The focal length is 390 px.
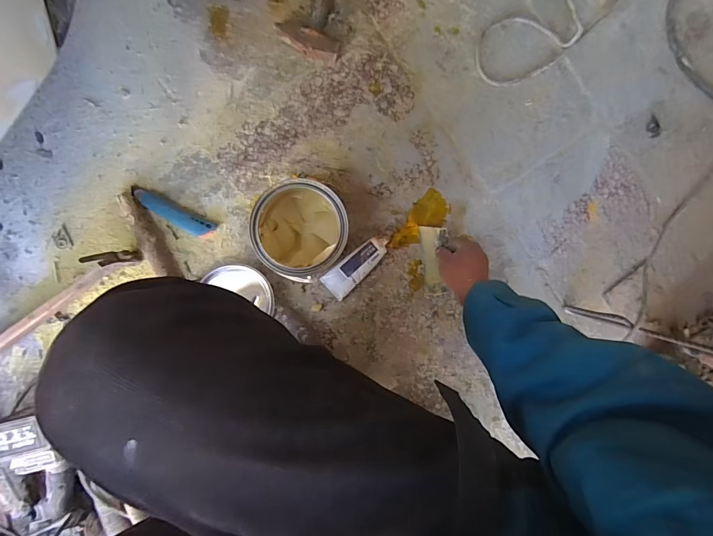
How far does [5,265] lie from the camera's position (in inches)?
28.01

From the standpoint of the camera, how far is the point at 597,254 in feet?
2.533

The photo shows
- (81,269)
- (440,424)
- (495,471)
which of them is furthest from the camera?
(81,269)

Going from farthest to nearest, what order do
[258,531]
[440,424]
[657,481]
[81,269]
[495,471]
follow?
1. [81,269]
2. [440,424]
3. [495,471]
4. [258,531]
5. [657,481]

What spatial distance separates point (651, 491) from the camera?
0.552 feet

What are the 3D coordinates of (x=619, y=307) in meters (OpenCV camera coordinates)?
(0.521, 0.078, 0.766)

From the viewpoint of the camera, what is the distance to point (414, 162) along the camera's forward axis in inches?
29.77

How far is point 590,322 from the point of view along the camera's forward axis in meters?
0.769

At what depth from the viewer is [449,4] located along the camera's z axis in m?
0.761

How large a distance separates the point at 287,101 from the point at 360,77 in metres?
0.149

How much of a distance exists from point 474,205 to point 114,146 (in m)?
0.696

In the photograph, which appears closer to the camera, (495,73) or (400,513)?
(400,513)

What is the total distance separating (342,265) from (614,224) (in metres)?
0.553

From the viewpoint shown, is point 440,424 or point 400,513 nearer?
point 400,513

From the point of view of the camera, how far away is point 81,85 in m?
0.725

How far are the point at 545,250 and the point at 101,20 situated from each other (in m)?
0.955

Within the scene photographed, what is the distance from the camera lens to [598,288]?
30.30 inches

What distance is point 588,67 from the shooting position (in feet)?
2.627

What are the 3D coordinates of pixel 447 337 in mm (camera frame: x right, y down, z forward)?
(179, 136, 759)

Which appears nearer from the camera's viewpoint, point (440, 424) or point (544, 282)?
point (440, 424)

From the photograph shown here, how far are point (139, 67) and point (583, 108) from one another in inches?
33.93

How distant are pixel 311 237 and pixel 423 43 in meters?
0.448

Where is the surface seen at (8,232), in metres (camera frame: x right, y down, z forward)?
(-0.641, -0.065, 0.712)
